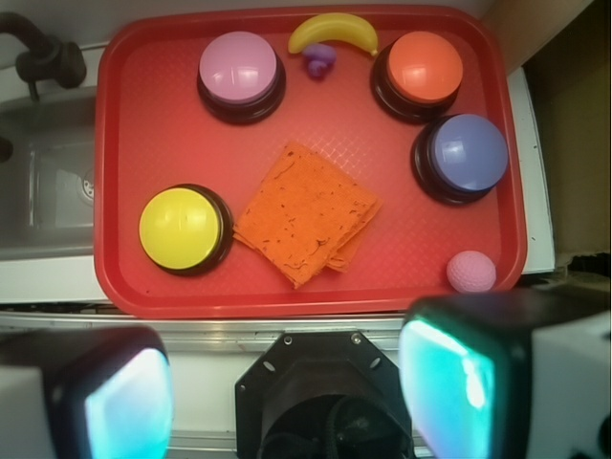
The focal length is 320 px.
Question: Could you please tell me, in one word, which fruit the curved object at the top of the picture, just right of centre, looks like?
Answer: Banana

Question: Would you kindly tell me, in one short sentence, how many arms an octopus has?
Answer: An octopus has eight arms.

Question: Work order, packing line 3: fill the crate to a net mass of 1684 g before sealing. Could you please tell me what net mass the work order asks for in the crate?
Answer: 1684 g net

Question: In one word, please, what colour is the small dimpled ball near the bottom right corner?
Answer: Pink

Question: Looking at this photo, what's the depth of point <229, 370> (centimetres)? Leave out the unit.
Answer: 31.5

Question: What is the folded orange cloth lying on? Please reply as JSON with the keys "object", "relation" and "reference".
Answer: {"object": "folded orange cloth", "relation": "on", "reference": "red tray"}

